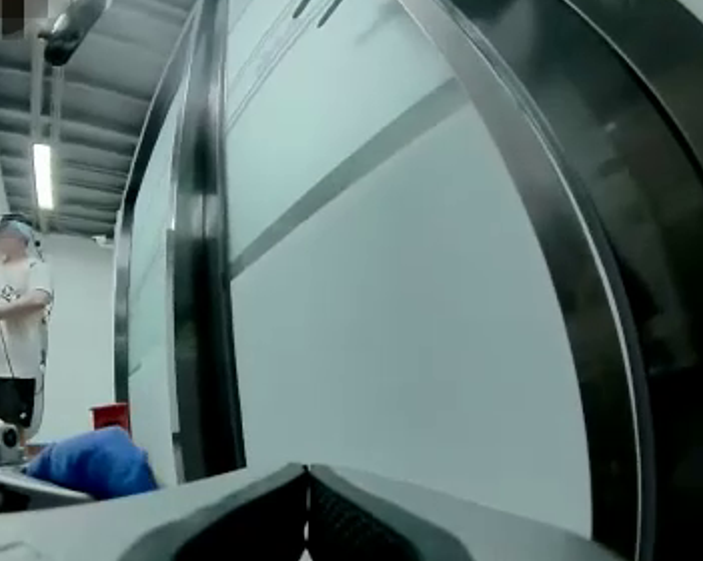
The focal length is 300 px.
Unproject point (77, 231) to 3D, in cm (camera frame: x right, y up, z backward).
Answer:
(-342.0, 72.4, -295.1)

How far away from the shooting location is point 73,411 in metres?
2.274

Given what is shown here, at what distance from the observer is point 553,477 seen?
20.4 centimetres

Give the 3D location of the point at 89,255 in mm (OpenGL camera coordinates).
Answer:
(-3162, 391, -2923)

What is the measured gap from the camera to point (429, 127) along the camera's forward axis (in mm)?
345

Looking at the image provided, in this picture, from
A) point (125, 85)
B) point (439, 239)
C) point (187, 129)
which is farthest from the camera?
point (125, 85)

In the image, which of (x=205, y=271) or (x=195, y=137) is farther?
(x=195, y=137)

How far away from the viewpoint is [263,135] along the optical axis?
2.070ft

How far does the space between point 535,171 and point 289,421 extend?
1.464 ft

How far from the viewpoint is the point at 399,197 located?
36.2 cm

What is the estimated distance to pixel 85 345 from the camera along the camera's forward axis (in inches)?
101.54

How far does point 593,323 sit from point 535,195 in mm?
78

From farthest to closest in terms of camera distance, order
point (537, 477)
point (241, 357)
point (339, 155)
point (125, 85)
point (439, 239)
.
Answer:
point (125, 85), point (241, 357), point (339, 155), point (439, 239), point (537, 477)

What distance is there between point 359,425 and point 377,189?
298 millimetres

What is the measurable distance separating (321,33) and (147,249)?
5.165 ft

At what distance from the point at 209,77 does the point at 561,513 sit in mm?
1449

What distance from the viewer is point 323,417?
1.286 ft

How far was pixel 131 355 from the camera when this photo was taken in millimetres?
1753

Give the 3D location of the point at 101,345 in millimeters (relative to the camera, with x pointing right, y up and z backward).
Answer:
(-2800, -678, -2683)

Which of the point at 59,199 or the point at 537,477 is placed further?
the point at 59,199

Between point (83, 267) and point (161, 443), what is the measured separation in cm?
310.8

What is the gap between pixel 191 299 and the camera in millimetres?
675

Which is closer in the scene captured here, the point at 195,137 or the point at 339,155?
the point at 339,155
